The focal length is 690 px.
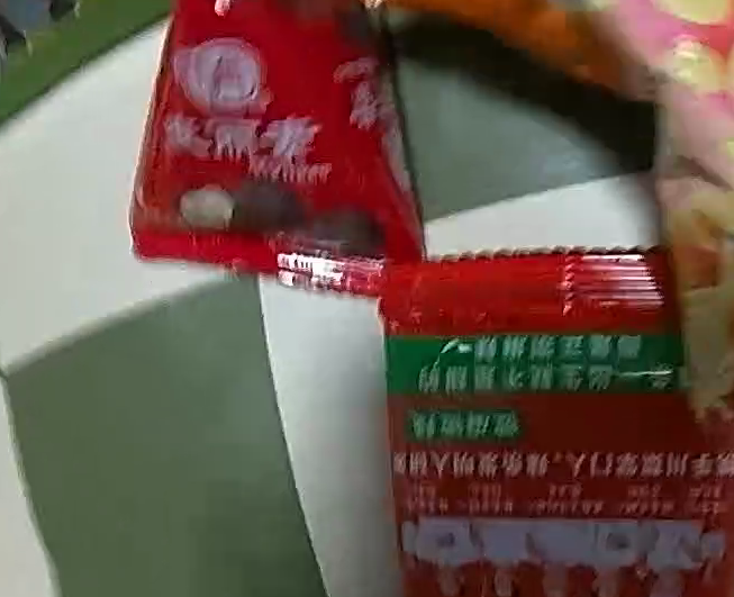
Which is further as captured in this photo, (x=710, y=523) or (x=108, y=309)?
(x=108, y=309)

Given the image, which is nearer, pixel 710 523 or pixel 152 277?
pixel 710 523

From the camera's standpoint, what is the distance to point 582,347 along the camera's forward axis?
0.324 feet

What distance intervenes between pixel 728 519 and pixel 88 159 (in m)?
0.15

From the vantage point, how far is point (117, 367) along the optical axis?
0.455 ft

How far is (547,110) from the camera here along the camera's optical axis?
0.11 metres

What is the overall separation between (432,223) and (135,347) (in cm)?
6.5

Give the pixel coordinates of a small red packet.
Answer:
[261, 127]

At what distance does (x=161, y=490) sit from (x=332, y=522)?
0.04 meters

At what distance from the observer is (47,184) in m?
0.15

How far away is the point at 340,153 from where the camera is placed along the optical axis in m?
0.12

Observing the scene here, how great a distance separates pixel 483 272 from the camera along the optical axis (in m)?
0.11

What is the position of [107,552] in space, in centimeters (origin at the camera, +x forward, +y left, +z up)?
(13.7, 5.9, -5.0)

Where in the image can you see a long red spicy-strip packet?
(565, 587)

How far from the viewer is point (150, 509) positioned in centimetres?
13.2

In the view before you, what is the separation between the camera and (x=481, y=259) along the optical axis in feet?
0.35

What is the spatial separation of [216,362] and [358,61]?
0.06m

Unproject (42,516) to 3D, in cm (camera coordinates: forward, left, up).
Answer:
(14.6, 7.9, -4.5)
